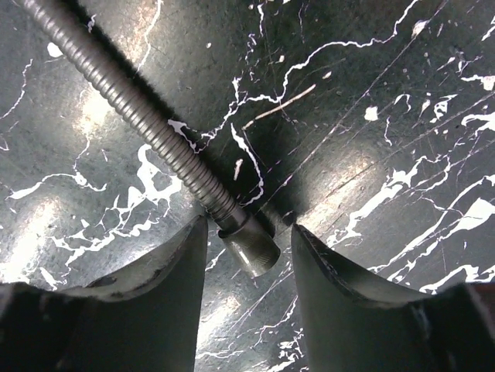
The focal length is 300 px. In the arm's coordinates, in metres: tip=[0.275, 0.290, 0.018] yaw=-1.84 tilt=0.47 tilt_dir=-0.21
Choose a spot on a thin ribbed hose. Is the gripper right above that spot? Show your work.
Thin ribbed hose: pixel (131, 108)
Spot straight below the gripper: (246, 228)
Offset right in the picture ≈ -0.046 m
Offset up in the picture ≈ 0.059 m
Picture right, in the arm's axes = (cos(yaw), sin(yaw)) = (cos(-1.84), sin(-1.84)) = (-0.266, -0.964)
Picture up, in the arm's axes = (-sin(yaw), cos(yaw)) = (0.964, -0.266)
Move = offset right × picture right + offset up × picture up = -0.046 × (-0.266, -0.964) + 0.059 × (0.964, -0.266) = (0.069, 0.029) m
Target = tip + move = (0.275, 0.290) + (0.069, 0.029) = (0.344, 0.319) m
Length of the move = √(0.069² + 0.029²) = 0.075 m
Lined up (within 0.02 m)? 0.075 ≥ 0.02, so no
